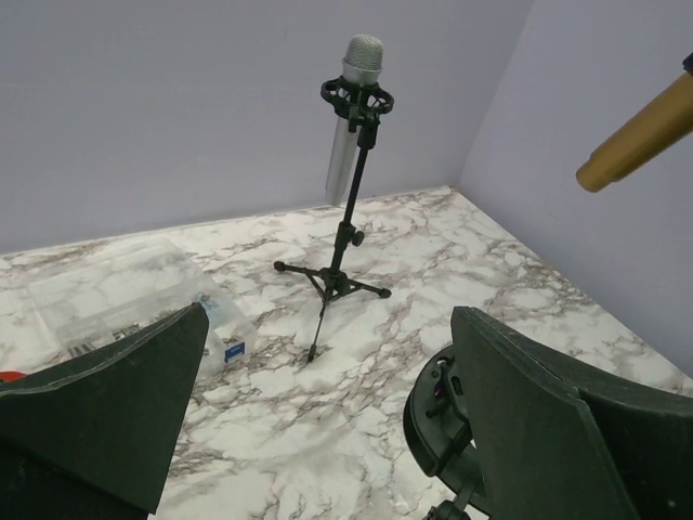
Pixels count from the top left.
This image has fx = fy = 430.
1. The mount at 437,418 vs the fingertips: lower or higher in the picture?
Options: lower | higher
lower
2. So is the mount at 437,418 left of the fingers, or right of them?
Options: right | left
right
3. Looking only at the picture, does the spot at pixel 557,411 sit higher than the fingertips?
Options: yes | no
no
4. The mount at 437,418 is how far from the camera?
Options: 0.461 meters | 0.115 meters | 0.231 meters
0.231 meters
